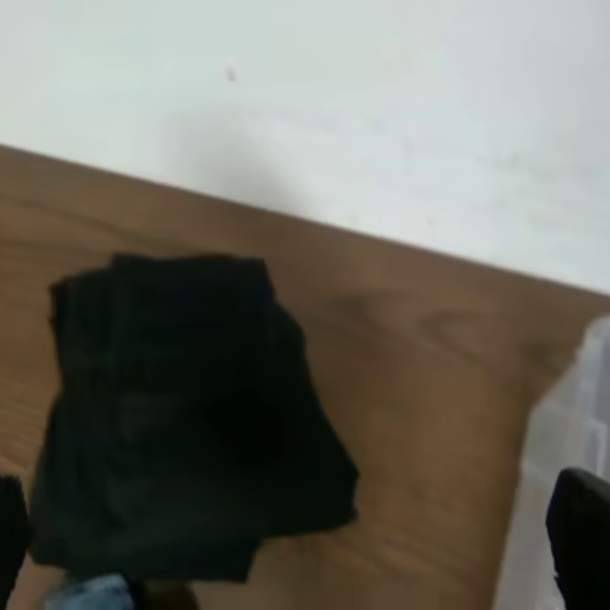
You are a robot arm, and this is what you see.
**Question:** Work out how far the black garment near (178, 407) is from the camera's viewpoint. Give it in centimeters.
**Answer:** 44.9 cm

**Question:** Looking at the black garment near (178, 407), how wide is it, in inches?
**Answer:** 9.0 in

